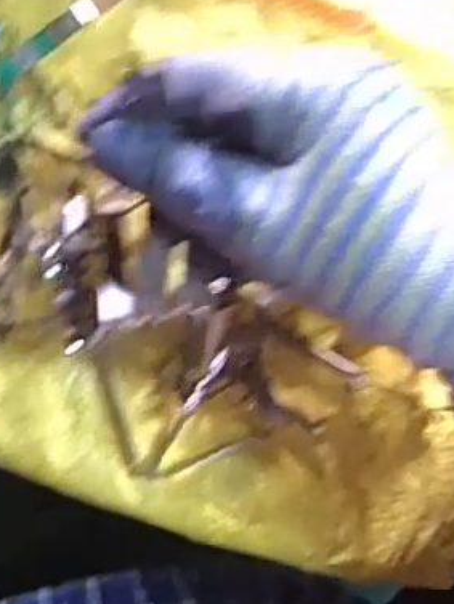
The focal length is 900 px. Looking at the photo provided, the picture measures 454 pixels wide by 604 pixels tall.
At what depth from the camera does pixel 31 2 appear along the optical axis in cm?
37.8

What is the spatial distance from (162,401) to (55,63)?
5.86 inches

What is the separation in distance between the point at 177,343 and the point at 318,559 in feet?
0.379

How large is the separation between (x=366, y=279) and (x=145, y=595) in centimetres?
37.3

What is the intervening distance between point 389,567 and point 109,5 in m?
0.272

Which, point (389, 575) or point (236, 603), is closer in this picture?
point (389, 575)

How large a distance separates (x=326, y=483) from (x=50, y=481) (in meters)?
0.119

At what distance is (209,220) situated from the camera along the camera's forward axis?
0.268 m

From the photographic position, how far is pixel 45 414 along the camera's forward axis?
38.1 cm

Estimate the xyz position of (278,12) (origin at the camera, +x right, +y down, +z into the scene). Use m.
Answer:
(0.021, -0.120, 0.373)

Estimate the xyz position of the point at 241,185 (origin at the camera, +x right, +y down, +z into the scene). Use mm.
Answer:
(4, -34, 262)

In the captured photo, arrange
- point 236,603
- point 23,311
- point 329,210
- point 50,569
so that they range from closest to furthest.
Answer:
point 329,210, point 23,311, point 236,603, point 50,569

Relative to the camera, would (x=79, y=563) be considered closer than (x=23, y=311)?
No

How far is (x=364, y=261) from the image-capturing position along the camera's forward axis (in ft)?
0.832

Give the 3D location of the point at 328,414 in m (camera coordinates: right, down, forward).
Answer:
(0.044, 0.049, 0.392)

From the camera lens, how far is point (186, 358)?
1.272ft

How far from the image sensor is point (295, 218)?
255 millimetres

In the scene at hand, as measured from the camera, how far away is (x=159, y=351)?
0.385 m

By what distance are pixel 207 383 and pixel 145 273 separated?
0.053 meters

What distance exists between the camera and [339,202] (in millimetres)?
252

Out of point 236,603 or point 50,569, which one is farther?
point 50,569

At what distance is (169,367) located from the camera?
387 millimetres

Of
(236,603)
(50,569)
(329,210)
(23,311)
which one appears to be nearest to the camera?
(329,210)
